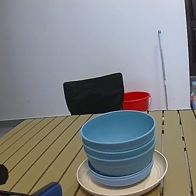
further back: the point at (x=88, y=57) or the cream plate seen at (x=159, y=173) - The point at (x=88, y=57).
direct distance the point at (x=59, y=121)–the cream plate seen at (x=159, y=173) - 58 cm.
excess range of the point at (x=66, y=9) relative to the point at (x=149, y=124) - 166 cm.
